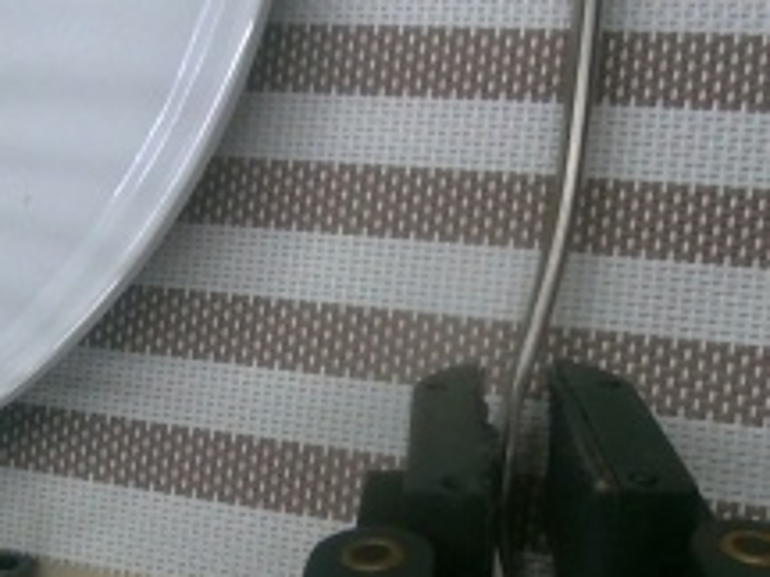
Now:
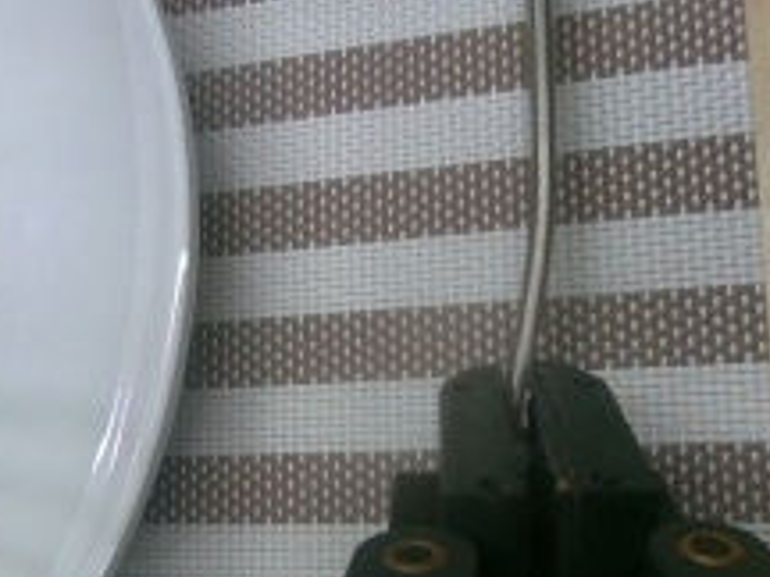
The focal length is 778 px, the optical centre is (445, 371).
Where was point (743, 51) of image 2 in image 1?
out of view
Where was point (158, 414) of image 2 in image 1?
[229, 77]
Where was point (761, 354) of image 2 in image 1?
out of view
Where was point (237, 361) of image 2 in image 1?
[302, 66]
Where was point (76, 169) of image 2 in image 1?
out of view
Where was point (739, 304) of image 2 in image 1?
out of view
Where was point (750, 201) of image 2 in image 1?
out of view
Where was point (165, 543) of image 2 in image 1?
[206, 243]
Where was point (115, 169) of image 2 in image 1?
out of view
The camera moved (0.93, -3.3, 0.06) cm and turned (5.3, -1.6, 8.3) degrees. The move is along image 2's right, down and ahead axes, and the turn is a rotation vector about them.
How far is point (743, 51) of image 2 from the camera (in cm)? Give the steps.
Same point in image 1: out of view, so can't triangulate
Estimated depth ≈ 11.6 cm
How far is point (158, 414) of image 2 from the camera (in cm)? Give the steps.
Same point in image 1: (229, 77)
Lens distortion: small
Without the rotation = (229, 77) rotated by (-5.3, 1.6, -8.3) degrees = (224, 189)
Shift in y = 189 − 414 = -225 px
Pixels from centre = 189 − 371 = -182 px
Depth = (focal length × move down − pixels from centre × move ahead) / shift = (778 × (-3.3) − (-182) × 0.06) / (-225) = (-2567.4 − (-10.92)) / (-225) = -2556.48 / (-225) = 11.4 cm
